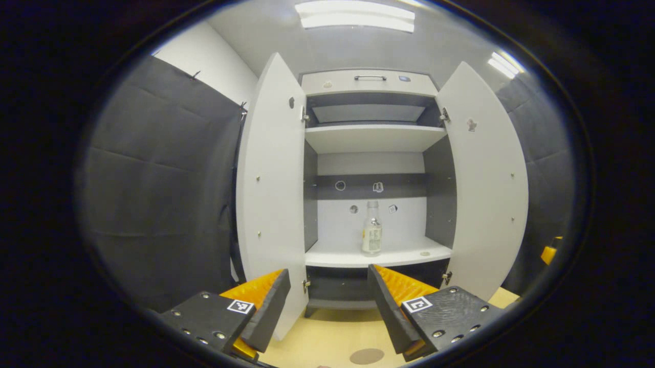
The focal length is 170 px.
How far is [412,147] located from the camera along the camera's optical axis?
0.630m

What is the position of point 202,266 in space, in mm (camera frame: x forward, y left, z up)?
(628, 719, -526)

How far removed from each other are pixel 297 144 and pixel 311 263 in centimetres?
39.8

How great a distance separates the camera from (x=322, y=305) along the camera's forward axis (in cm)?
43.3

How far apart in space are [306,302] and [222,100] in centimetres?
149.4

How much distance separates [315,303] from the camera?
1.468ft

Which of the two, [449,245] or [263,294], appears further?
[449,245]

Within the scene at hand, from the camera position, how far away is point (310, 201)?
639 mm

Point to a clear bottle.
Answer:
(372, 231)

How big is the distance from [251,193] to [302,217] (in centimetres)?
24.4

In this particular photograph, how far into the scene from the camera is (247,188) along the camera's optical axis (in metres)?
0.223

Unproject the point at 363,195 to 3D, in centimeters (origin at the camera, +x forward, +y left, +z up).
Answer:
(71.5, -15.9, -4.6)

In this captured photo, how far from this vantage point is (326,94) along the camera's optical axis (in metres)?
0.506

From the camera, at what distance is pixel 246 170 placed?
0.222 meters

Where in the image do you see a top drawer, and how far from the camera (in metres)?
(369,81), 0.476 metres

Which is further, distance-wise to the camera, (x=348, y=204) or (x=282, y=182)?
(x=348, y=204)

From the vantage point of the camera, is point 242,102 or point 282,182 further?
point 242,102

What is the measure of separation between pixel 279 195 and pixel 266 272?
0.178 m

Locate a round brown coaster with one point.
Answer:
(366,357)

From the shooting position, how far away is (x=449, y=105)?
35.7 cm
